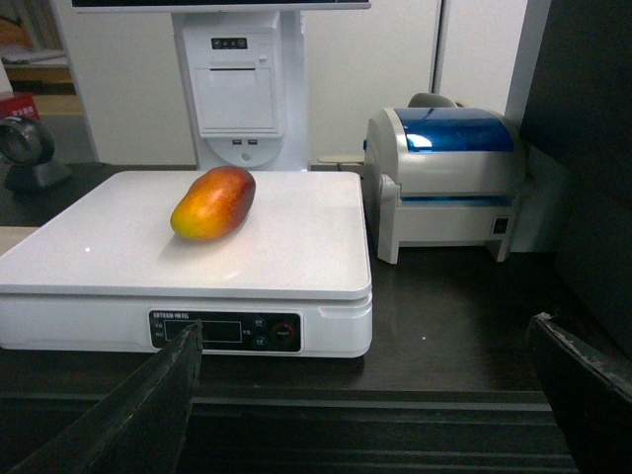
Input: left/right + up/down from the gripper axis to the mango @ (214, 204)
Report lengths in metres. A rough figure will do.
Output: left by 0.12 metres, then down by 0.09 metres
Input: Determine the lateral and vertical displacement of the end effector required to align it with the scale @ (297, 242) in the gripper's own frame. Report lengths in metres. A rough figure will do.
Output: left by 0.04 metres, then down by 0.13 metres
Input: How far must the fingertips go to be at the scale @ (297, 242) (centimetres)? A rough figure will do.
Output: 30 centimetres
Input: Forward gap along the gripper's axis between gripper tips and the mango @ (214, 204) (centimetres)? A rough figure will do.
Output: 27 centimetres
